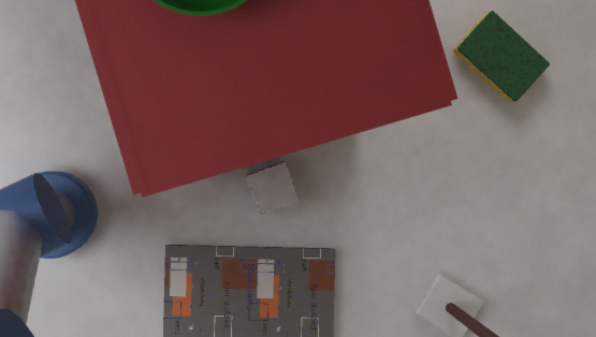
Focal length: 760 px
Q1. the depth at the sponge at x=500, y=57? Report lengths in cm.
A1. approximately 107.7 centimeters

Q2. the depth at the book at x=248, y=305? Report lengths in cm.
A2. approximately 107.9 centimeters

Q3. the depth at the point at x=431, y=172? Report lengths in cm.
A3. approximately 110.5 centimeters

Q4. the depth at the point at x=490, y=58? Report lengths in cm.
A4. approximately 107.6 centimeters

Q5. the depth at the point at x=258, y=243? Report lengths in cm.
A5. approximately 108.9 centimeters

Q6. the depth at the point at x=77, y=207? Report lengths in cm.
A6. approximately 103.5 centimeters

